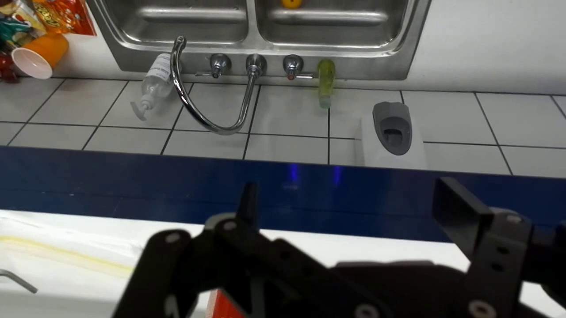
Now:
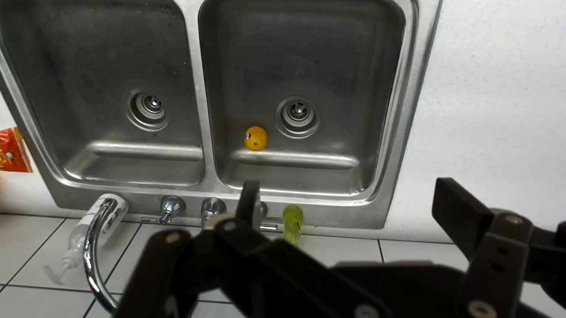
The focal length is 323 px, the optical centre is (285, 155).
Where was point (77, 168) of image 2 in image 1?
[133, 31]
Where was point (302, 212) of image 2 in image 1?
[334, 66]
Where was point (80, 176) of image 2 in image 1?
[138, 39]
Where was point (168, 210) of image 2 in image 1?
[217, 65]
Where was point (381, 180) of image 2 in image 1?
[407, 30]
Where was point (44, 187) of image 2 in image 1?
[108, 51]
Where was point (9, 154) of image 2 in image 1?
[77, 16]
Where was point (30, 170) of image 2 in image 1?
[94, 33]
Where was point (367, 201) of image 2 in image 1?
[393, 51]
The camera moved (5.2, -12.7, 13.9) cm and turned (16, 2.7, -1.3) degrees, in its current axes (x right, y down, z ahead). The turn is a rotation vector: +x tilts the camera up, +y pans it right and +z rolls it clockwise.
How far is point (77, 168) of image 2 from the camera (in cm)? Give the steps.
Same point in image 1: (133, 31)
Lens distortion: small
Without the rotation = (133, 31) rotated by (-16, -2.7, 1.3) degrees = (126, 122)
Parallax in x = 126 − 77 = 49 px
Pixels from centre = 126 − 285 = -159 px
Depth = (focal length × move right − pixels from centre × move ahead) / parallax = (323 × 5.2 − (-159) × 13.9) / 49 = (1679.6 − (-2210.1)) / 49 = 3889.7 / 49 = 79.4 cm
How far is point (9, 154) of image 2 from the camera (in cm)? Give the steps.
Same point in image 1: (77, 16)
Lens distortion: small
Without the rotation = (77, 16) rotated by (-16, -2.7, 1.3) degrees = (74, 107)
Parallax in x = 74 − 9 = 65 px
Pixels from centre = 74 − 285 = -211 px
Depth = (focal length × move right − pixels from centre × move ahead) / parallax = (323 × 5.2 − (-211) × 13.9) / 65 = (1679.6 − (-2932.9)) / 65 = 4612.5 / 65 = 71.0 cm
